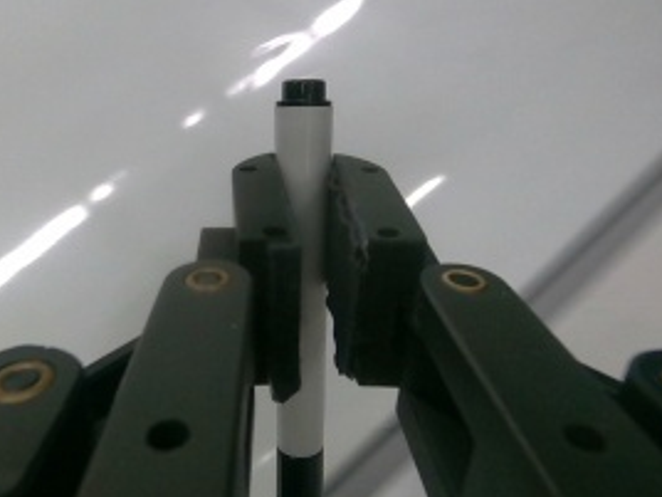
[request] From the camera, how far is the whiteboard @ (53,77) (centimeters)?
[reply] approx. 15.3 cm
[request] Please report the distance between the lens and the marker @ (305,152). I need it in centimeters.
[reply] approx. 10.9 cm
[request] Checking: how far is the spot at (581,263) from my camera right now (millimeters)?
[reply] approx. 243 mm
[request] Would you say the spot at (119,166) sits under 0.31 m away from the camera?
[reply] yes
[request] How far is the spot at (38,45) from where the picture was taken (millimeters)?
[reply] approx. 152 mm
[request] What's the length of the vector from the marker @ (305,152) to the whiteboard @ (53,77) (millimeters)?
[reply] approx. 96 mm
